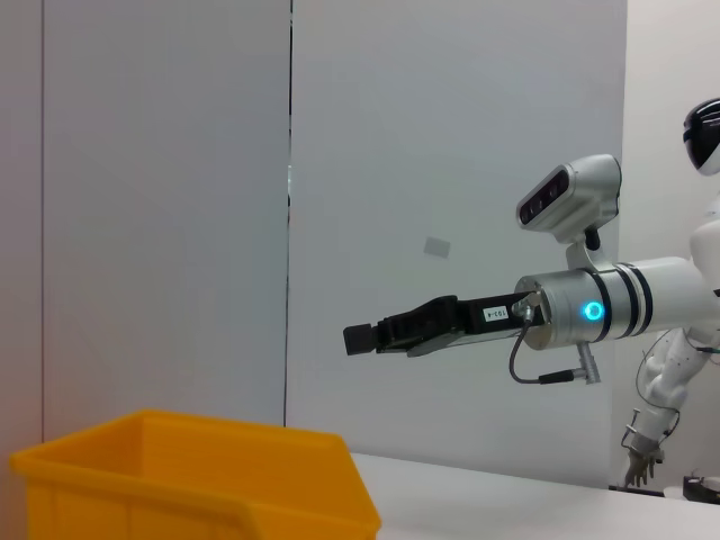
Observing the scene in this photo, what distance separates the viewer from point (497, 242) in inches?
31.78

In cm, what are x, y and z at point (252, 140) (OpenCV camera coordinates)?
(-11.6, -15.6, 80.2)

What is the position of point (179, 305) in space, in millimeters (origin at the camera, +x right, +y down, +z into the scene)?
(-172, 32, 682)

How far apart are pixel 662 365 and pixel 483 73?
4.333 feet

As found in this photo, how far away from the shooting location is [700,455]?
2.170m

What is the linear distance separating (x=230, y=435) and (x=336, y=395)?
34.4cm

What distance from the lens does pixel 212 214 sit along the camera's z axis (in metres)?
0.730

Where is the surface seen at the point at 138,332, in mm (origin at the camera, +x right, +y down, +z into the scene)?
(-194, 54, 626)

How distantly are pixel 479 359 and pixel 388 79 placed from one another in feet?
1.175

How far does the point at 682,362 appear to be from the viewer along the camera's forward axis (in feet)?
5.753

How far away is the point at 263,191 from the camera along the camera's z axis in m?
0.831

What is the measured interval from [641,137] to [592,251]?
2.044 meters

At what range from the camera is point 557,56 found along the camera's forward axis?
778mm

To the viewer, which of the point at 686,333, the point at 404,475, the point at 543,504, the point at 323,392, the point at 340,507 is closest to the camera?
the point at 340,507

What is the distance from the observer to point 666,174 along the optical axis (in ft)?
7.782

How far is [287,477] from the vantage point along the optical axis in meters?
0.531

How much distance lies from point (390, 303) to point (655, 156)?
73.77 inches

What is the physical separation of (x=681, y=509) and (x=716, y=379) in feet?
5.448

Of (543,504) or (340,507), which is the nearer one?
(340,507)

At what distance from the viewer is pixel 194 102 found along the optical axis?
0.690m

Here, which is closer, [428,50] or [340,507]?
[340,507]

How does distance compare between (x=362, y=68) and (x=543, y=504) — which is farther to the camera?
(x=362, y=68)

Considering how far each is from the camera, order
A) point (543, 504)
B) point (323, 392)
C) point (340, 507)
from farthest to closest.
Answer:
1. point (323, 392)
2. point (543, 504)
3. point (340, 507)
